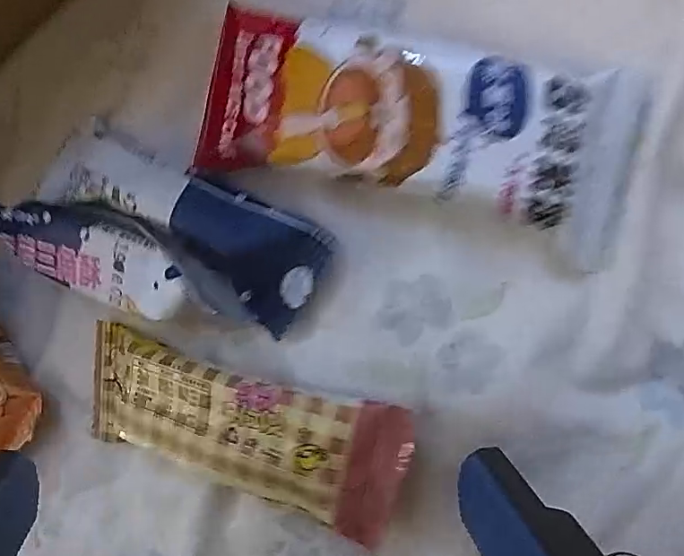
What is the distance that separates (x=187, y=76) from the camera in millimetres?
139

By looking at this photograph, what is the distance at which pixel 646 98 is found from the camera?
0.103m

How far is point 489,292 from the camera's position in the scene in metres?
0.120

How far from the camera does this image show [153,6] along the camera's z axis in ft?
0.461

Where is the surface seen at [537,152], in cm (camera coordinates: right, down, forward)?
(3.9, -2.5, 10.4)

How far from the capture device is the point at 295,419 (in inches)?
4.70

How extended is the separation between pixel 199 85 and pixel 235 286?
5.7 cm

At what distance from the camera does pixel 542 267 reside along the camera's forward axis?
0.116 meters

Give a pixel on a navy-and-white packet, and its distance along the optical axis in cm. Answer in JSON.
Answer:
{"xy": [163, 253], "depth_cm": 12.4}

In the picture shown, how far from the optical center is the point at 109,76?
0.146 m

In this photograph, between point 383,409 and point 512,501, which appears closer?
point 512,501

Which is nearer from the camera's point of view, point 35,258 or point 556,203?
point 556,203

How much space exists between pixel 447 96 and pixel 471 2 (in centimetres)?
2.9

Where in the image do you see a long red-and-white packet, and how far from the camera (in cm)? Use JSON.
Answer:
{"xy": [422, 128], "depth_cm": 11.0}

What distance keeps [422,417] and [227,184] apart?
0.073 meters

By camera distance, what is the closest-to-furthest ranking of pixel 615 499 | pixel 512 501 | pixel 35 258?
pixel 512 501
pixel 615 499
pixel 35 258

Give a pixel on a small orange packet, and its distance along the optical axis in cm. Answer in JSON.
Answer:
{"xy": [0, 406], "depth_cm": 15.0}

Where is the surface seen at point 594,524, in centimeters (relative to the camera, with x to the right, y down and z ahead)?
(6.2, 5.6, 11.2)

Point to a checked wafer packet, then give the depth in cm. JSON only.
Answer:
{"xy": [251, 433], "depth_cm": 12.3}

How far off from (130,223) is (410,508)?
0.321 ft

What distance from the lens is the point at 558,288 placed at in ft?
0.378
